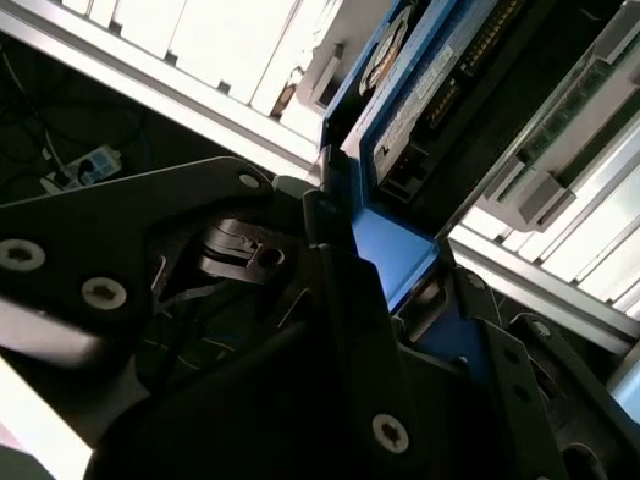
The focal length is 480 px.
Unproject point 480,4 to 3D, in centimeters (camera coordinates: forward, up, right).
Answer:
(11.6, 5.8, 4.0)

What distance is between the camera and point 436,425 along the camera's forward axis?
0.079 meters

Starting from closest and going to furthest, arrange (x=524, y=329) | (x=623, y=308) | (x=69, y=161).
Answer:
1. (x=524, y=329)
2. (x=623, y=308)
3. (x=69, y=161)

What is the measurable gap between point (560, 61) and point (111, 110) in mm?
1277

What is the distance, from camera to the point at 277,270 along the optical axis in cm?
11.1

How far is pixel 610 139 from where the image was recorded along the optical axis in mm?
312

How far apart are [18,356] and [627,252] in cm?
42.0

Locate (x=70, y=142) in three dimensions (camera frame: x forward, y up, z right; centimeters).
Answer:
(125.9, 25.4, -65.0)

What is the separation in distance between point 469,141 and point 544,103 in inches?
0.76

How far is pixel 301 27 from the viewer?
308 mm

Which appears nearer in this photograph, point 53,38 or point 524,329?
point 524,329

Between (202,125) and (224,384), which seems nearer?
(224,384)

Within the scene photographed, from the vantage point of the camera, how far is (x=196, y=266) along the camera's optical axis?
0.105 metres

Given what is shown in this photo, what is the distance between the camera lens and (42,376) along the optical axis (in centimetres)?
6.6

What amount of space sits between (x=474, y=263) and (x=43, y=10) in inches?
14.09

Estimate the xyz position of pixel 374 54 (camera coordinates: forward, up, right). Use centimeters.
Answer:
(20.1, 7.8, 2.3)

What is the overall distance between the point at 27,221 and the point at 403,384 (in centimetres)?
6.3

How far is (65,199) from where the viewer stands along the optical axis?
81 millimetres

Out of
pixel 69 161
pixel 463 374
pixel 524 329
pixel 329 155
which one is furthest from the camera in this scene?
pixel 69 161

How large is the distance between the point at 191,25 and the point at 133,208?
0.267m

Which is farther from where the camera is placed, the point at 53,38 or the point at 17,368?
the point at 53,38

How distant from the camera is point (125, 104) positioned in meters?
1.203

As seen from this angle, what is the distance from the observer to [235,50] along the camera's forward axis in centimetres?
31.9
